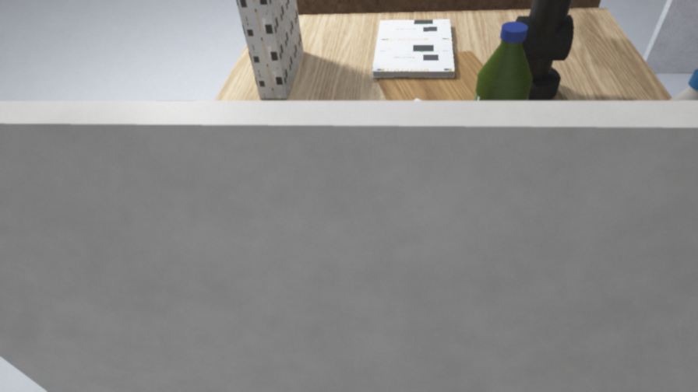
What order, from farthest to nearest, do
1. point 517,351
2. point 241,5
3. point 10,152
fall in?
point 241,5 → point 517,351 → point 10,152

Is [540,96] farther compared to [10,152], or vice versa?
[540,96]

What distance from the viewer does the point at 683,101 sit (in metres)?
0.197

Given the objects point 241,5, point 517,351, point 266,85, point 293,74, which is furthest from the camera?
point 293,74

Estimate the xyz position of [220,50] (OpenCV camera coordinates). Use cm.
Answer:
(-68.4, -77.5, 238.4)

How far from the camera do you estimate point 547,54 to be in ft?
2.460

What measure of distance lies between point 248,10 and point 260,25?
0.098ft

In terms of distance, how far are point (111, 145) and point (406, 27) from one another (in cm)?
91.5

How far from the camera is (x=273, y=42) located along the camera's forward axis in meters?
0.797

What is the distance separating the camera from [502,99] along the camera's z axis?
1.884ft

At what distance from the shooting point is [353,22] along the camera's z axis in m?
1.107

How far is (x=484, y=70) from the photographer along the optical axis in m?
0.581

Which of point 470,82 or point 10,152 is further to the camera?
point 470,82

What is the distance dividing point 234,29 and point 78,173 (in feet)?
8.346

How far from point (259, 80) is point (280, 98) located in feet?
0.168

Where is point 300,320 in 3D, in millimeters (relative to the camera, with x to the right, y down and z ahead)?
(-36, 92, 330)

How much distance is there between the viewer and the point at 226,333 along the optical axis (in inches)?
14.03

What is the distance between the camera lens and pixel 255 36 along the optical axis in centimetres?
79.3

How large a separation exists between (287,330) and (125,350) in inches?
6.54

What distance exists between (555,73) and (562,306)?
645 mm

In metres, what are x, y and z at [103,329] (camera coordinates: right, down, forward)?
(-0.205, 0.111, 0.375)

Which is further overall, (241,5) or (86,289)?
(241,5)

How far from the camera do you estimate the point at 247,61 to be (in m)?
0.998
